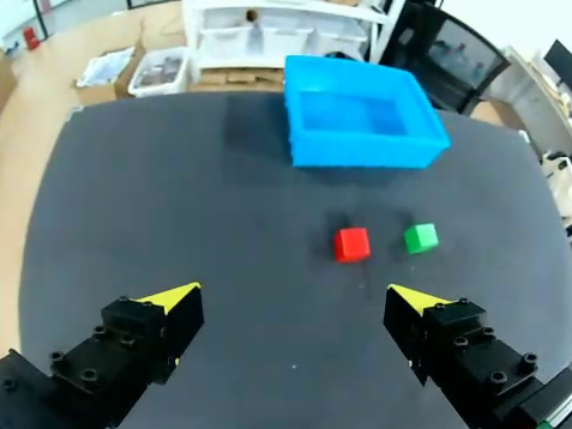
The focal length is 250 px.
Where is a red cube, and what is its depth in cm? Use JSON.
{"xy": [351, 245], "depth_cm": 26.6}
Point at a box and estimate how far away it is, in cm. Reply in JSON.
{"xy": [367, 153], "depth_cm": 32.1}
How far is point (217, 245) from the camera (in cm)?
27.1
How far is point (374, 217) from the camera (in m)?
0.317
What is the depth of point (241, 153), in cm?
33.3
